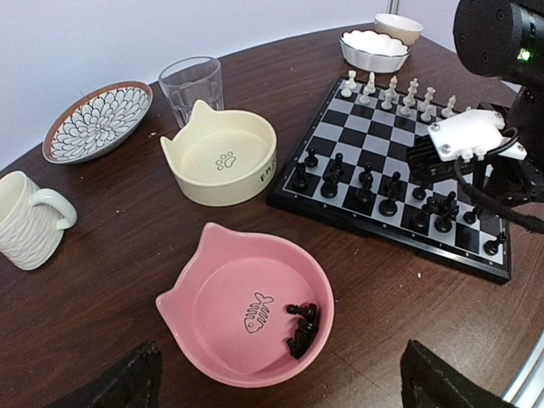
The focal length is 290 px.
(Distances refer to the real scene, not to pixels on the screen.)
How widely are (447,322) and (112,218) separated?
384mm

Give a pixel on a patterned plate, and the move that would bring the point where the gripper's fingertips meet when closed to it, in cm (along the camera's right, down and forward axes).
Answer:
(98,120), offset (-32.4, -21.6, 32.7)

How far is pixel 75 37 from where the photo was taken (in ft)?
1.175

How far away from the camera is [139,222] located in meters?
0.303

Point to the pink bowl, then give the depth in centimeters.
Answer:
(229, 315), 23.3 centimeters

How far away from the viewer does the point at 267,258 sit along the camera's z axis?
0.259 m

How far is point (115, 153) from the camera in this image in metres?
0.376

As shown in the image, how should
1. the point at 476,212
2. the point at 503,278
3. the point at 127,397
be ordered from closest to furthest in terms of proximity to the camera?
the point at 127,397, the point at 503,278, the point at 476,212

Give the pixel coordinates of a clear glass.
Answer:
[191,85]

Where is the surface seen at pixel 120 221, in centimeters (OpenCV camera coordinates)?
(-19.0, 1.1, 30.4)

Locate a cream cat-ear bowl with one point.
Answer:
(223, 157)

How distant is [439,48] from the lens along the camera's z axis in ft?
1.921

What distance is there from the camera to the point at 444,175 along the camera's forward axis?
0.626ft

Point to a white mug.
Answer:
[25,218]

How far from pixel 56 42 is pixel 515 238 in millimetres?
772

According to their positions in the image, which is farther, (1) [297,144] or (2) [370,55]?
(2) [370,55]

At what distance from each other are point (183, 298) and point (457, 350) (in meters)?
0.253

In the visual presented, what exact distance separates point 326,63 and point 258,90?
0.163 meters

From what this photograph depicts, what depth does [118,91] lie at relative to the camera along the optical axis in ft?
1.429

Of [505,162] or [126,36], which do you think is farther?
[126,36]

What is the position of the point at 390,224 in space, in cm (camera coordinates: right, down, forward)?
(11.0, 1.2, 27.1)

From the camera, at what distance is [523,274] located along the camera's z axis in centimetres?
24.5
